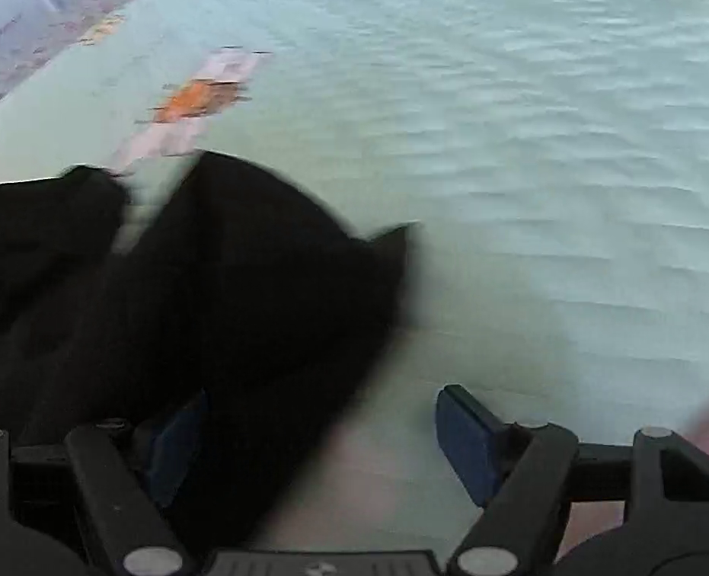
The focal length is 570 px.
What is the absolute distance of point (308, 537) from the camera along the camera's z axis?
14.2 cm

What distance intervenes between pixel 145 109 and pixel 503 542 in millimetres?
422

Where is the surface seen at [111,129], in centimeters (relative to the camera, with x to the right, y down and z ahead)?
(-19.5, -12.7, 41.3)

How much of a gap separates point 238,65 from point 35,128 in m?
0.324

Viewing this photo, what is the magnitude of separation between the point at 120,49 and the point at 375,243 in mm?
562

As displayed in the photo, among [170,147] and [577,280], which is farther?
[170,147]

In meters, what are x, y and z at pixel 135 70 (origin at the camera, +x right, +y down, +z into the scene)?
(-0.212, -0.211, 0.495)

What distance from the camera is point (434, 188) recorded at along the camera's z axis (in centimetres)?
20.9

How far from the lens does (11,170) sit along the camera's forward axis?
48.5 centimetres

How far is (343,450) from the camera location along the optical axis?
0.149 m

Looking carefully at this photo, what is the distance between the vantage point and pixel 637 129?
0.184 metres

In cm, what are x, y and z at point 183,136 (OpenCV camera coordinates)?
(-10.7, -9.5, 33.6)

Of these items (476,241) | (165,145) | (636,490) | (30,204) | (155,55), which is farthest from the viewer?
(155,55)

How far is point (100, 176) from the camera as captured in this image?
12.06 inches

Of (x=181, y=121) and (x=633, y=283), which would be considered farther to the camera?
(x=181, y=121)

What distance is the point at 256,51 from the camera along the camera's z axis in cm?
38.3

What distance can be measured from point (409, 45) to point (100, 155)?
243mm

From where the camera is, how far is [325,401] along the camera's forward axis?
0.149m

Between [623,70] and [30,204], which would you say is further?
[30,204]

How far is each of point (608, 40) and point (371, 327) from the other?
0.179m

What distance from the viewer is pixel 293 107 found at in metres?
0.300

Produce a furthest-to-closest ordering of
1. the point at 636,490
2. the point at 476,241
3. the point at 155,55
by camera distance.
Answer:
the point at 155,55
the point at 476,241
the point at 636,490

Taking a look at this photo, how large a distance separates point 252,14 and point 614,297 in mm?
420
